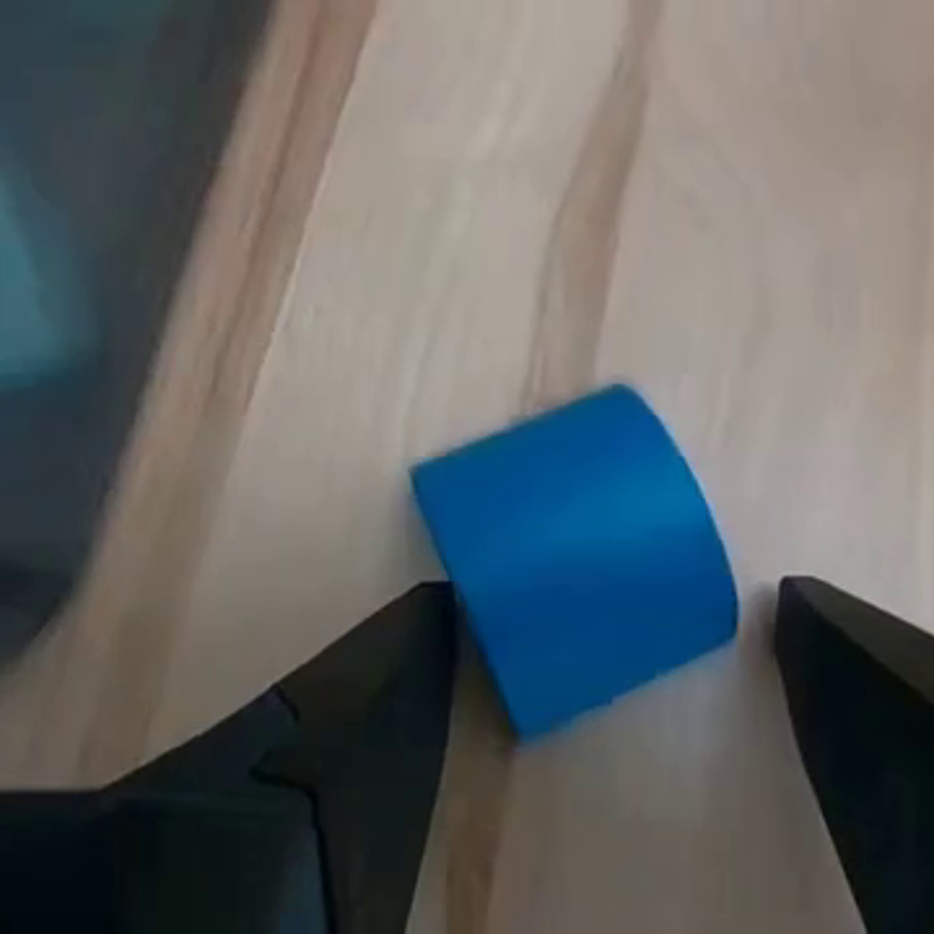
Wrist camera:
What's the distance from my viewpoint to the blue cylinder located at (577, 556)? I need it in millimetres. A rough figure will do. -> 96
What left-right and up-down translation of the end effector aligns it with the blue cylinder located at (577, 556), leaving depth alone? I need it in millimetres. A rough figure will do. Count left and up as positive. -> (6, 13)
